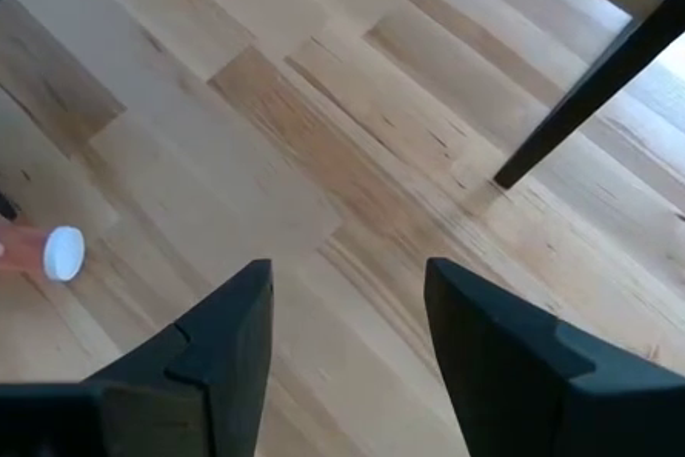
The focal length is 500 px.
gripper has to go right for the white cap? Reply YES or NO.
NO
